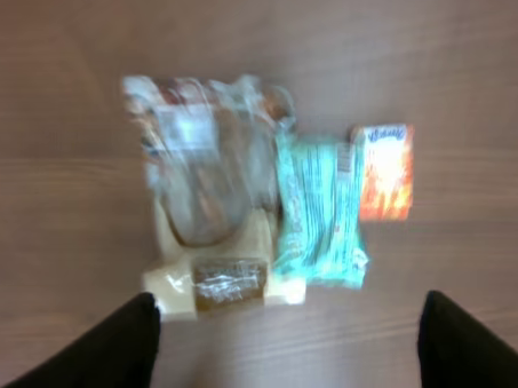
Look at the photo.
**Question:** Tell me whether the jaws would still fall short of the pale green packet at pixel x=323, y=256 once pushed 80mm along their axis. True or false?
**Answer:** True.

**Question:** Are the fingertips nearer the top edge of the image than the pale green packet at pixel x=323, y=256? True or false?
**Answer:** False.

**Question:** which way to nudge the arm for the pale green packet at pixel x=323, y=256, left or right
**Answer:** Right.

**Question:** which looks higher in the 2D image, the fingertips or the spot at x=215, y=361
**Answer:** The fingertips.

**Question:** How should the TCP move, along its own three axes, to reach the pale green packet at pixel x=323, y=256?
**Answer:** 44mm right; 120mm down; 182mm forward.

